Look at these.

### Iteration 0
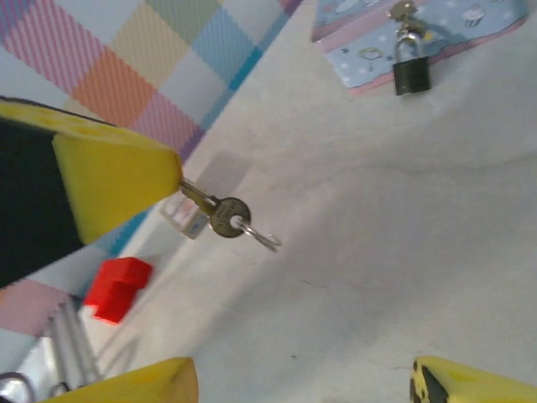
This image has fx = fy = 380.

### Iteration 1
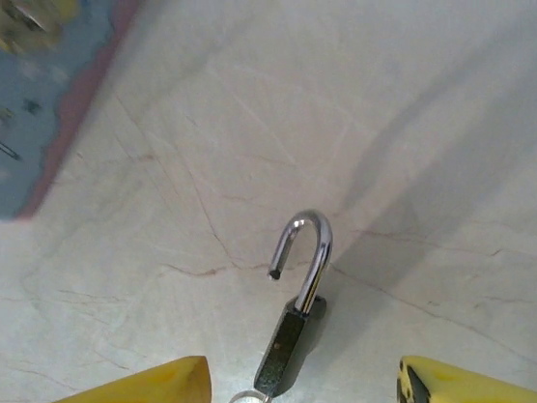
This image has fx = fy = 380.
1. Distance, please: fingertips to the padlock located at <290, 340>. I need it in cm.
~2.9 centimetres
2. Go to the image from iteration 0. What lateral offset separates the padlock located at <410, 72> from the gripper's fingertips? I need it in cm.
9.9 centimetres to the right
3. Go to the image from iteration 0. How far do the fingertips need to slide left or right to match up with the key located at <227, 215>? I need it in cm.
2.8 centimetres to the left
